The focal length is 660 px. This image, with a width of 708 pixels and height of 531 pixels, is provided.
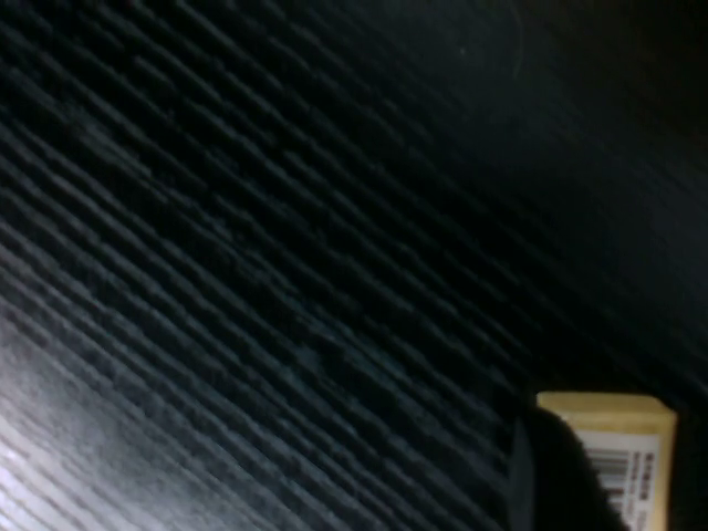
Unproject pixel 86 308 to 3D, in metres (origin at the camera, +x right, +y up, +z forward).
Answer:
(-0.045, -0.006, 0.118)

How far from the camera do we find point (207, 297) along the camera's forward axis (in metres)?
0.12

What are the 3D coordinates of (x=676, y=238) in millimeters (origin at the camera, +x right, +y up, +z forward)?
(58, 6, 117)

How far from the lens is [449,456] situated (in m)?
0.12

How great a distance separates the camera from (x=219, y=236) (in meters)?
0.12

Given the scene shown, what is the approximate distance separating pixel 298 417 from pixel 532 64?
0.07m

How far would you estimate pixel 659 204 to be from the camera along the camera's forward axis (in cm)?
11.6

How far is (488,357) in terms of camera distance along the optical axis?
0.391 feet

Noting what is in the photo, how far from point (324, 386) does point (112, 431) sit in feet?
0.13

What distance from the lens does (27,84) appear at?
112mm

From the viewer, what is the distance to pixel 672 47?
0.11 m

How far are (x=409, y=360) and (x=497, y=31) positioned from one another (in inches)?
2.28

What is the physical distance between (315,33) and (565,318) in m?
0.07

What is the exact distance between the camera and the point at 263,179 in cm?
11.5

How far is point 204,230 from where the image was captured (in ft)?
0.38

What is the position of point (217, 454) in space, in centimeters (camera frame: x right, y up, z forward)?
(-2.3, -3.3, 12.2)

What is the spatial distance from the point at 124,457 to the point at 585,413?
0.08 metres
